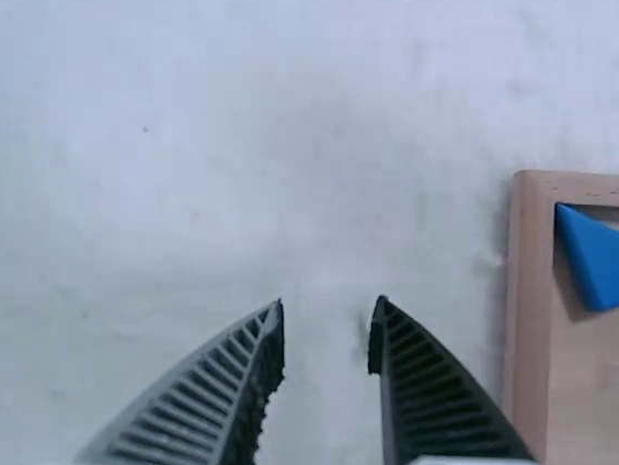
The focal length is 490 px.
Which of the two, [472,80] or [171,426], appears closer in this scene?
[171,426]

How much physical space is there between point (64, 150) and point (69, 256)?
3.3 centimetres

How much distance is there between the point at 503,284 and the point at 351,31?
0.308ft

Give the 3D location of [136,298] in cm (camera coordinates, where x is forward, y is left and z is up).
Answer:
(15.5, 5.4, -2.1)

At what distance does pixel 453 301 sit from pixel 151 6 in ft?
0.443

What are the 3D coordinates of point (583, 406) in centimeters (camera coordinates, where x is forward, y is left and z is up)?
(15.0, -8.3, -5.3)

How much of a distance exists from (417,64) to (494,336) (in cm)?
8.9

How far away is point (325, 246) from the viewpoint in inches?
6.11

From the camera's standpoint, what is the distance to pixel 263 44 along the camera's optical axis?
6.31 inches

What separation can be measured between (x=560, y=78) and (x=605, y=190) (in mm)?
39

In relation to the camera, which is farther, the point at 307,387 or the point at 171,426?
the point at 307,387

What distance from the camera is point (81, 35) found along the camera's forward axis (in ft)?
0.528

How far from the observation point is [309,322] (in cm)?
15.4

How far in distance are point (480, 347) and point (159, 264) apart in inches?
4.05

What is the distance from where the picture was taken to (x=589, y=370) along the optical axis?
0.151 metres

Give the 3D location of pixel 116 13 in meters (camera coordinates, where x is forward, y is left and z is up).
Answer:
(0.161, 0.063, 0.071)

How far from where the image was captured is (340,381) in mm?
152

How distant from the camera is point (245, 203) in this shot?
0.156 metres

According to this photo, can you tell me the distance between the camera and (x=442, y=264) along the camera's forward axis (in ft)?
0.507

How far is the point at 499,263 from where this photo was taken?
154mm

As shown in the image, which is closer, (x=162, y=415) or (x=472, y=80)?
(x=162, y=415)
